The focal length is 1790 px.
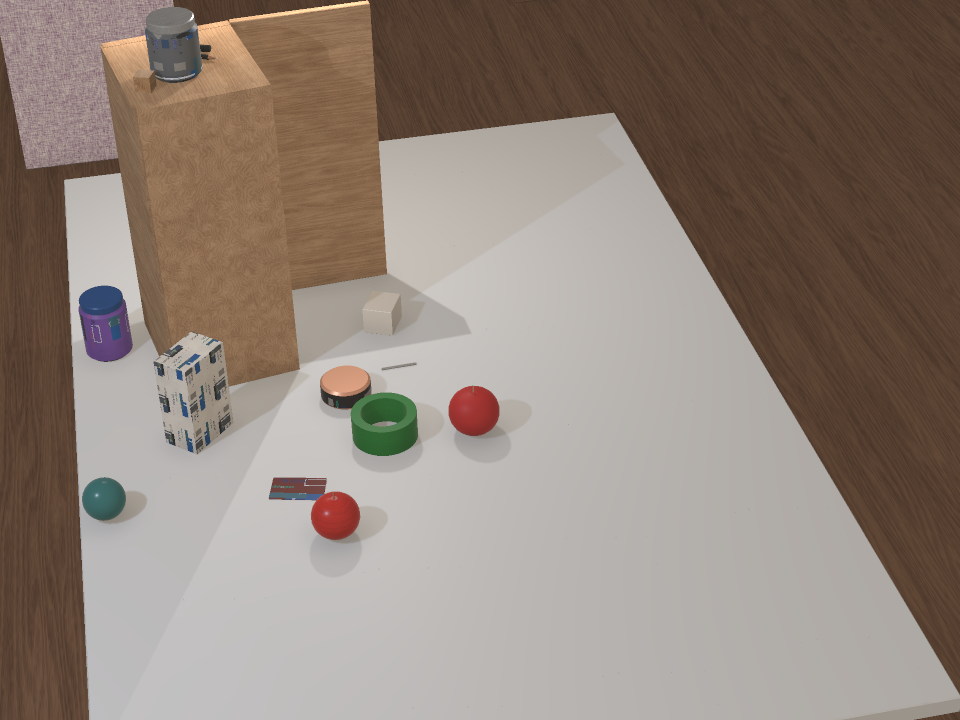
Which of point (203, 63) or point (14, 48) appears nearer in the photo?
point (203, 63)

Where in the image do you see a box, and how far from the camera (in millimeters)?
(193, 392), 2826 millimeters

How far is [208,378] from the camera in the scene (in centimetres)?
285.2

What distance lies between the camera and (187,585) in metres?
2.633

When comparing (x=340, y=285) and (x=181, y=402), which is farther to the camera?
(x=340, y=285)

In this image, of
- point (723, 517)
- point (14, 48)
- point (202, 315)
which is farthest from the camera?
point (14, 48)

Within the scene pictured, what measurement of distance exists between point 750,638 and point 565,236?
111.1 cm

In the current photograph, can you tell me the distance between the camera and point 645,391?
2.998m

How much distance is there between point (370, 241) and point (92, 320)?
1.734ft

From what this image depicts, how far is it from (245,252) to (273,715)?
0.823 metres

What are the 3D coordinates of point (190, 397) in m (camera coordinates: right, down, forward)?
(-0.458, 0.059, 2.823)

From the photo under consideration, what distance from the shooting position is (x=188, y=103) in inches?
107.22

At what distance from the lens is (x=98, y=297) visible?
3.066m

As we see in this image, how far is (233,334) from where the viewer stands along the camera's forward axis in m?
2.983

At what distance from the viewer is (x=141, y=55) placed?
2854mm

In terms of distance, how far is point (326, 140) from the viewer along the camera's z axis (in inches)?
122.78

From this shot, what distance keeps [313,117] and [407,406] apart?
1.823ft

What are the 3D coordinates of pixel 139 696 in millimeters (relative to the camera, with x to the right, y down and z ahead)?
(-468, 462, 2453)
